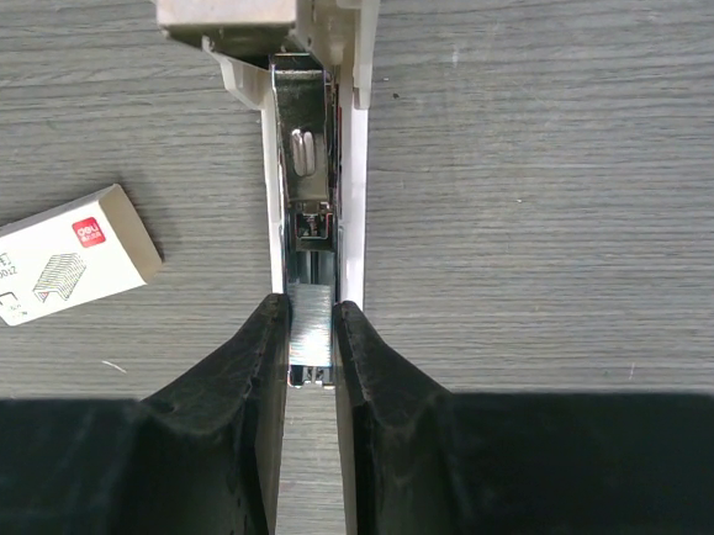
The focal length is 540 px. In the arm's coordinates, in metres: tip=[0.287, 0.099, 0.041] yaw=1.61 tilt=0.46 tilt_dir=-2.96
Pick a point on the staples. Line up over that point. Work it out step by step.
Staples: at (312, 327)
Where the gripper would land: (309, 310)
Offset right in the image ≈ 0.002 m
Offset up in the image ≈ -0.003 m
Image right, in the arm's axes = (cos(yaw), sin(yaw)) = (cos(1.61), sin(1.61)) = (-0.039, 0.999)
Image up, in the arm's axes = (-sin(yaw), cos(yaw)) = (-0.999, -0.039)
Move = offset right × image right + offset up × image up = 0.002 × (-0.039, 0.999) + (-0.003) × (-0.999, -0.039) = (0.003, 0.002) m
New position = tip + move = (0.287, 0.099) + (0.003, 0.002) = (0.290, 0.101) m
Distance to move = √(0.003² + 0.002²) = 0.004 m
Lined up before moving (within 0.02 m)? 0.004 < 0.02, so yes
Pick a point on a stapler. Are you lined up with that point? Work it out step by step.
Stapler: at (310, 190)
Where the gripper would land: (309, 310)
Offset right in the image ≈ 0.001 m
Offset up in the image ≈ 0.037 m
Image right, in the arm's axes = (cos(yaw), sin(yaw)) = (cos(1.61), sin(1.61)) = (-0.039, 0.999)
Image up, in the arm's axes = (-sin(yaw), cos(yaw)) = (-0.999, -0.039)
Move = offset right × image right + offset up × image up = 0.001 × (-0.039, 0.999) + 0.037 × (-0.999, -0.039) = (-0.037, 0.000) m
New position = tip + move = (0.287, 0.099) + (-0.037, 0.000) = (0.250, 0.099) m
Distance to move = √((-0.037)² + 0.000²) = 0.037 m
Lined up (within 0.02 m)? 0.037 ≥ 0.02, so no
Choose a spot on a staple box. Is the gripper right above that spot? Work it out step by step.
Staple box: at (58, 266)
Where the gripper would land: (309, 310)
Offset right in the image ≈ -0.079 m
Offset up in the image ≈ 0.004 m
Image right, in the arm's axes = (cos(yaw), sin(yaw)) = (cos(1.61), sin(1.61)) = (-0.039, 0.999)
Image up, in the arm's axes = (-sin(yaw), cos(yaw)) = (-0.999, -0.039)
Move = offset right × image right + offset up × image up = -0.079 × (-0.039, 0.999) + 0.004 × (-0.999, -0.039) = (-0.001, -0.079) m
New position = tip + move = (0.287, 0.099) + (-0.001, -0.079) = (0.286, 0.020) m
Distance to move = √((-0.001)² + (-0.079)²) = 0.079 m
Lined up (within 0.02 m)? 0.079 ≥ 0.02, so no
